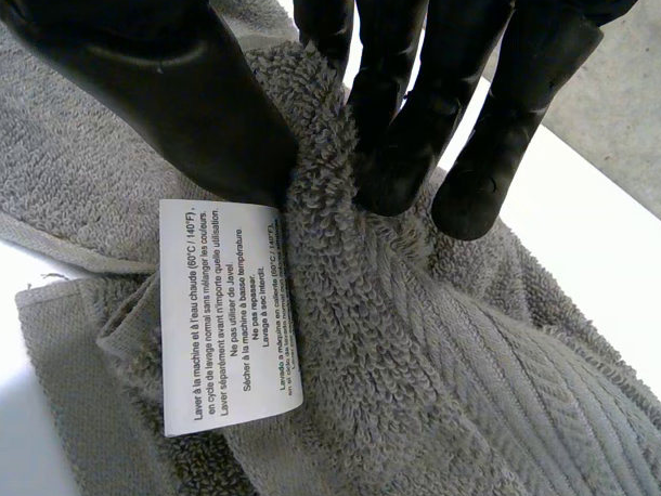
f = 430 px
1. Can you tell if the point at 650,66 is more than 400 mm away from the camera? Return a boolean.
True
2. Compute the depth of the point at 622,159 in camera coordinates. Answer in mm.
567 mm, roughly.
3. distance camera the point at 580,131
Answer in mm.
Estimated at 580 mm.
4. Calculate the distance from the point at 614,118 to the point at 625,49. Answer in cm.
Roughly 8.4 cm.
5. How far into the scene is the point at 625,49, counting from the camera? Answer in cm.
I'd estimate 51.9 cm.
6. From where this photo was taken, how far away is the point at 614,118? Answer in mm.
The camera is 553 mm from the point at 614,118.
